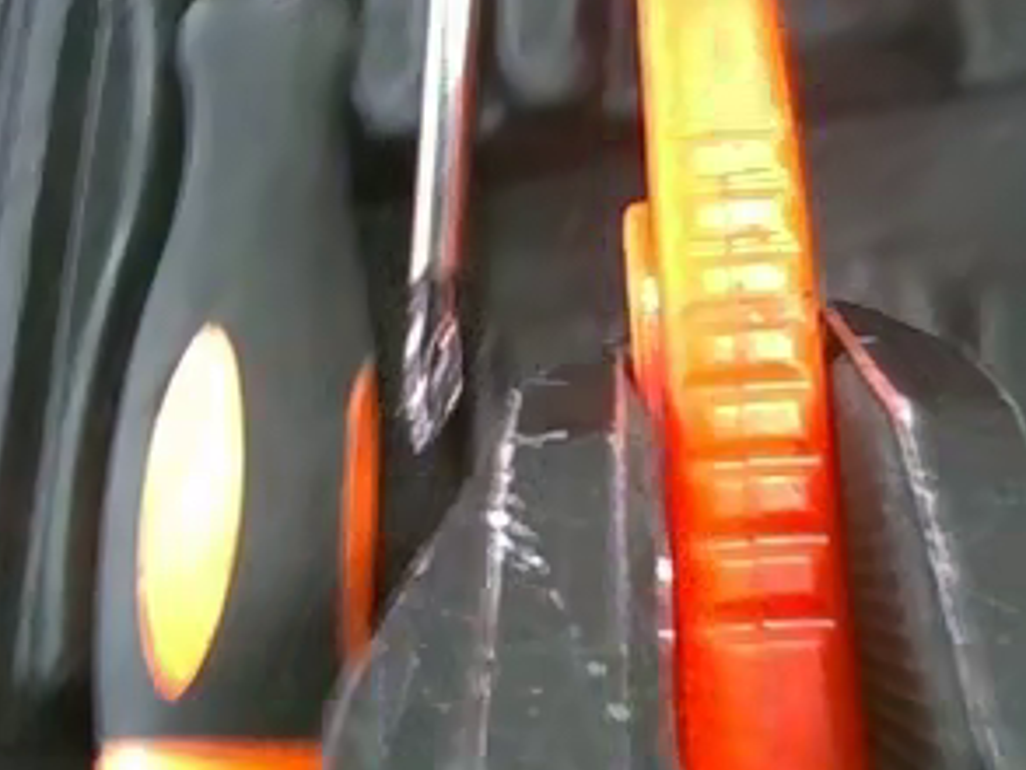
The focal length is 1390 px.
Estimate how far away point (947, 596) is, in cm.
6.4
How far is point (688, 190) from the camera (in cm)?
9.6
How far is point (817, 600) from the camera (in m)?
0.077
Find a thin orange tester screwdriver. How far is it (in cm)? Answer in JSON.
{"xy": [723, 274], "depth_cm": 9.1}
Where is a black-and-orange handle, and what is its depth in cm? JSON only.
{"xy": [239, 502], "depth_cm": 11.9}
